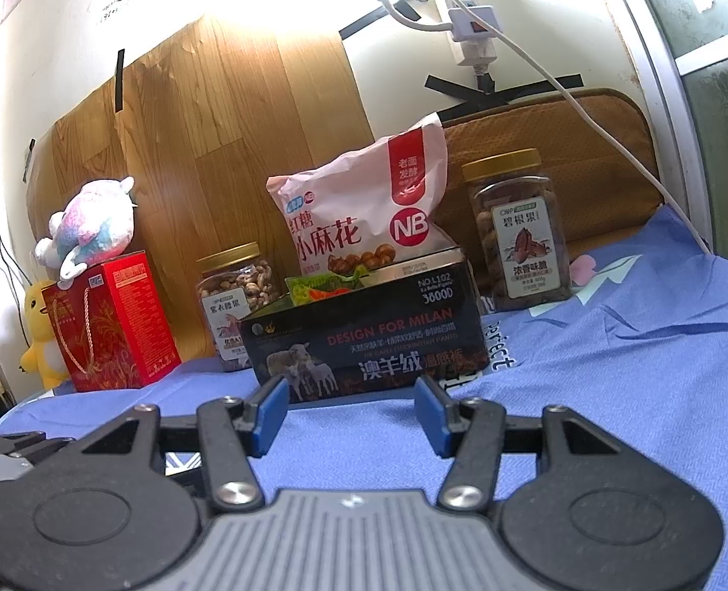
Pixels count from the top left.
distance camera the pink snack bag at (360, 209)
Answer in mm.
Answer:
426 mm
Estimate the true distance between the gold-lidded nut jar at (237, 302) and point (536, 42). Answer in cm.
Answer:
53.1 cm
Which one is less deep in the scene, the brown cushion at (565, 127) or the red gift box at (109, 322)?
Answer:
the brown cushion
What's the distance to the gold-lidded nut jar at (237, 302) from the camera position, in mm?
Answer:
454 mm
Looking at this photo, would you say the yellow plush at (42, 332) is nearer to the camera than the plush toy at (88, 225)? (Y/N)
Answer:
N
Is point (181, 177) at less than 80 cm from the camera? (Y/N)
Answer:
Y
